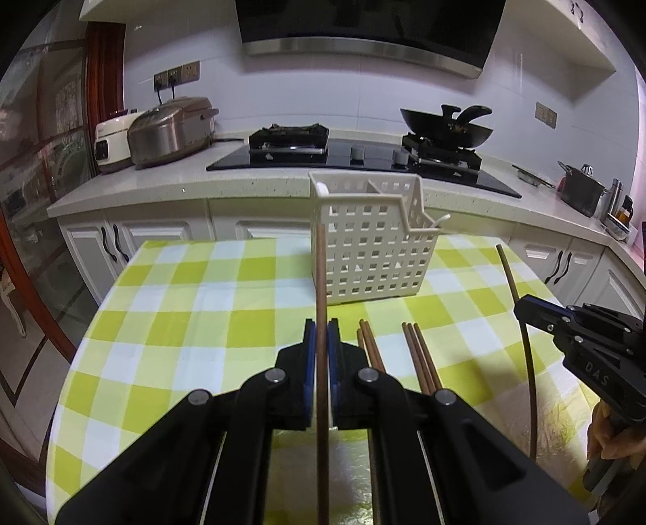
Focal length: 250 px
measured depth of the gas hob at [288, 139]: 60 cm
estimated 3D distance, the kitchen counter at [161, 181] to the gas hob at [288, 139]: 35 cm
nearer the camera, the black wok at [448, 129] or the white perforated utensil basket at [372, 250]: the white perforated utensil basket
